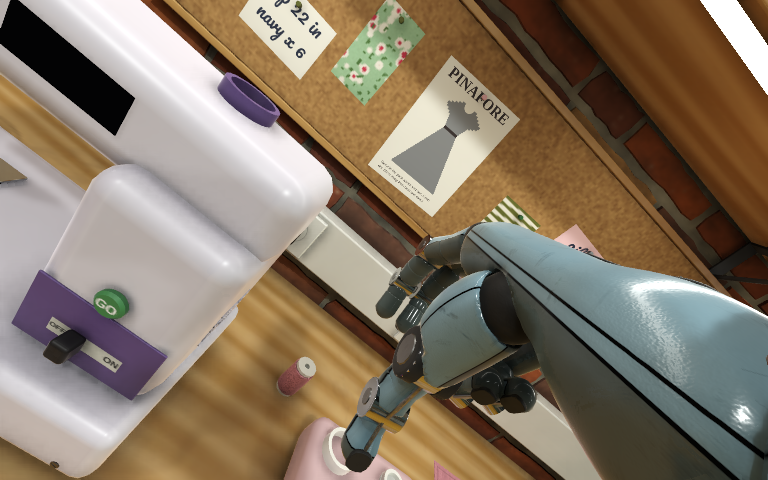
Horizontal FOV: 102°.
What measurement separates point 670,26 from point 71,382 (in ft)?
2.060

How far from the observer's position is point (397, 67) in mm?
466

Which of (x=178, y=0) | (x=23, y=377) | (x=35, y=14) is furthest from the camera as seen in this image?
(x=178, y=0)

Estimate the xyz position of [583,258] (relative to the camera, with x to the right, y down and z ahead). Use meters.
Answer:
(0.055, 0.005, 0.086)

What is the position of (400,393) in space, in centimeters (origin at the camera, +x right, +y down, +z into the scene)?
(0.7, 6.6, 13.4)

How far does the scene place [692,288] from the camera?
6.0 centimetres

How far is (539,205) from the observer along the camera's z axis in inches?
20.39

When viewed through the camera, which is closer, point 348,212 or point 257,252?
point 257,252

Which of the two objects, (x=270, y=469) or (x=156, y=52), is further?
(x=270, y=469)

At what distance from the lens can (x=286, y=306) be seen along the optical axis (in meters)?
0.560

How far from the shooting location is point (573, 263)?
0.083 m

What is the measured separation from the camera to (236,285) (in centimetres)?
21.4

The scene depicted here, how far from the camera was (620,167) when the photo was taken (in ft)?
1.647

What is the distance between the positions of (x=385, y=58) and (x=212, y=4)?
0.264m

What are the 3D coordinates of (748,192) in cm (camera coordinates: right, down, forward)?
(50.1, -6.5, 43.1)

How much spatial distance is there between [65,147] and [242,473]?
20.53 inches

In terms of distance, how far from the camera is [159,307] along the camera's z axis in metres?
0.213

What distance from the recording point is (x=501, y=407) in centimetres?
15.0

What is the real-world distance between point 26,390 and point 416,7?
565mm

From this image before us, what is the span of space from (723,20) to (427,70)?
306mm

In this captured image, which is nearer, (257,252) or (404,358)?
(404,358)

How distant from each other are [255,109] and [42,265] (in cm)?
23.8

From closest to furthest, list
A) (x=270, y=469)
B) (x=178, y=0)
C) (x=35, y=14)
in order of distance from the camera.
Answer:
(x=35, y=14)
(x=270, y=469)
(x=178, y=0)
